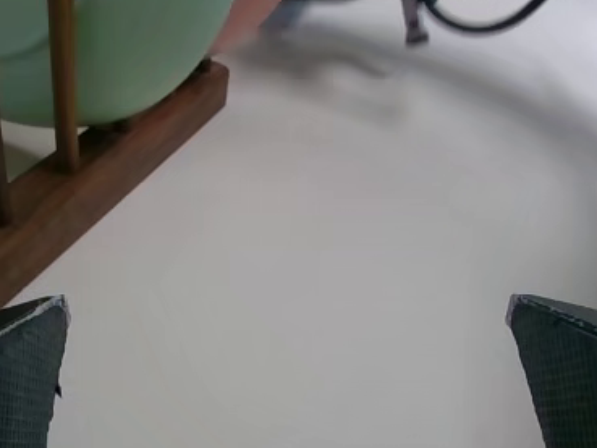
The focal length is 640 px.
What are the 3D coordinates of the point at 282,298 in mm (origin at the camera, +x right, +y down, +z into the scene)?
(-6, 26, 220)

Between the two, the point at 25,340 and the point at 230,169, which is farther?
the point at 230,169

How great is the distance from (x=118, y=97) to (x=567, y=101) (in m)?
0.297

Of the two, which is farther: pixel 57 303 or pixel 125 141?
pixel 125 141

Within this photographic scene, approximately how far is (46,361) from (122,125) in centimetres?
18.3

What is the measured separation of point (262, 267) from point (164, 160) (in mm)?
81

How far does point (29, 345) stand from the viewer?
0.082 meters

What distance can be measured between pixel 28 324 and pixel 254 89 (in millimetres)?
288

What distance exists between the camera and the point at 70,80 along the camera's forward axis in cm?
21.0

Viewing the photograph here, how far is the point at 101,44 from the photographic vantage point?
210 mm

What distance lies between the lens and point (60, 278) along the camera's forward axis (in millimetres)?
211

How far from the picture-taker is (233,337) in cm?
20.1

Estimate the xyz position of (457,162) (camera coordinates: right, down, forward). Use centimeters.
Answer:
(7.7, -3.0, 32.5)

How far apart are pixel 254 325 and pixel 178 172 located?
9.9 cm

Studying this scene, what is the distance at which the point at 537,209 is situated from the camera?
11.87 inches

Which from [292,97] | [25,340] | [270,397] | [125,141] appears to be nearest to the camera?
[25,340]

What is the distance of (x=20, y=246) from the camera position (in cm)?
19.8

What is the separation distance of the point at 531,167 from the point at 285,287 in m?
0.171

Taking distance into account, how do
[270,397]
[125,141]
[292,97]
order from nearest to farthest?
[270,397] < [125,141] < [292,97]

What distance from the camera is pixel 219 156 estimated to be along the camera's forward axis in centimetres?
29.4

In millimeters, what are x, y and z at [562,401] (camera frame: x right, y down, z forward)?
(36, 25, 90)

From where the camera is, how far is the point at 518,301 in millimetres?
104

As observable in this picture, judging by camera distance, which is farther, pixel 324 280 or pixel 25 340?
pixel 324 280
